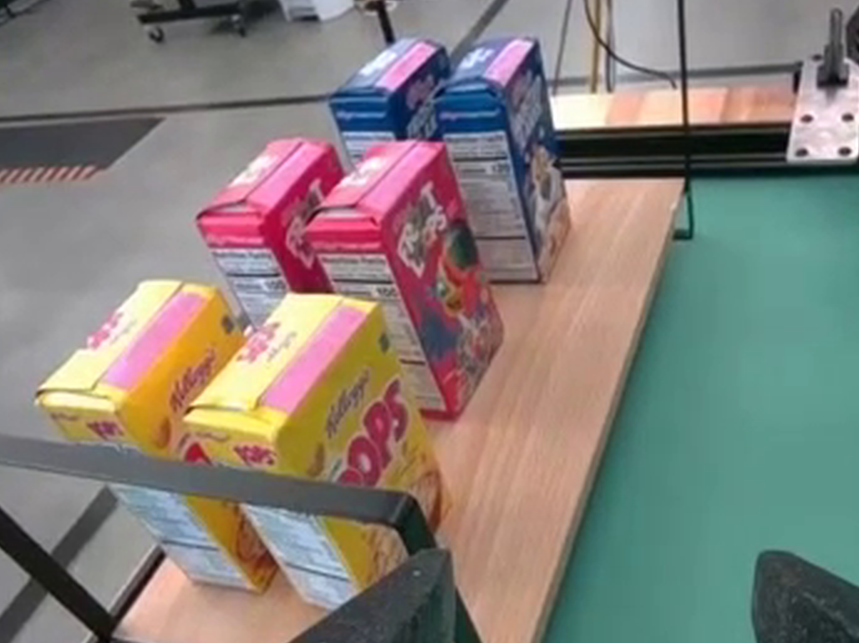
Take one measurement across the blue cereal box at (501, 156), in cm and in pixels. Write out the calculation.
Real size ≈ 13.2 cm
Endpoints: (482, 44), (523, 280)
Size in pixels = sqrt((523 - 482)^2 + (280 - 44)^2) = 240 px
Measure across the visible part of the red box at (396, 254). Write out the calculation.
Real size ≈ 13.1 cm
Endpoints: (364, 158), (450, 416)
Size in pixels = sqrt((450 - 364)^2 + (416 - 158)^2) = 272 px
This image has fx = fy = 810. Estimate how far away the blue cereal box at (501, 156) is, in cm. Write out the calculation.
Distance from the camera = focal length * real size / size in pixels = 810 * 13.2 / 240 = 44.5 cm
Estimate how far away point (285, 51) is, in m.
3.534
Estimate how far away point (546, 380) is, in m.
0.436
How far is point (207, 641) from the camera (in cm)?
35.8
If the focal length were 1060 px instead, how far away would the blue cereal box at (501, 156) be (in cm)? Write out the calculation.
Distance from the camera = focal length * real size / size in pixels = 1060 * 13.2 / 240 = 58.3 cm
